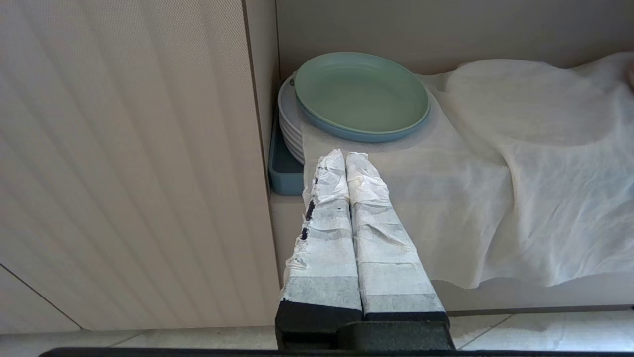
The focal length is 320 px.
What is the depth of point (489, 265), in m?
0.509
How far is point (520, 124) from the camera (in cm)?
46.1
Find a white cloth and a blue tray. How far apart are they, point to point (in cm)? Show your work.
White cloth: at (509, 179), depth ~ 42.1 cm
Blue tray: at (285, 166), depth ~ 41.1 cm
Offset across the image ~ 29.4 cm
Depth offset = 42.1 - 41.1 = 1.0 cm
Distance = sqrt(offset across the image**2 + depth offset**2) = sqrt(29.4**2 + 1.0**2) = 29.4 cm
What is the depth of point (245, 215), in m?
0.406
